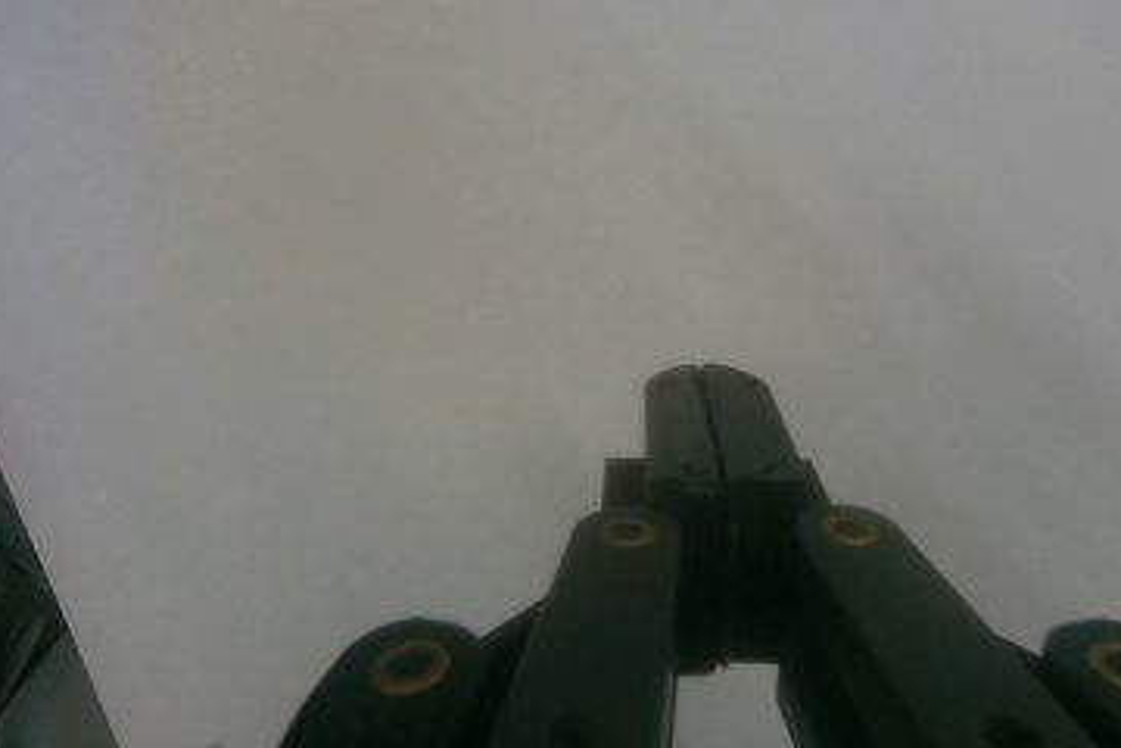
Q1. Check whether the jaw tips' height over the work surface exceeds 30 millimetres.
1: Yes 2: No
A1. 1

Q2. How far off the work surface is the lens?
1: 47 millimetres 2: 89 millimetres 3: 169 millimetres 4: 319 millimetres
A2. 3

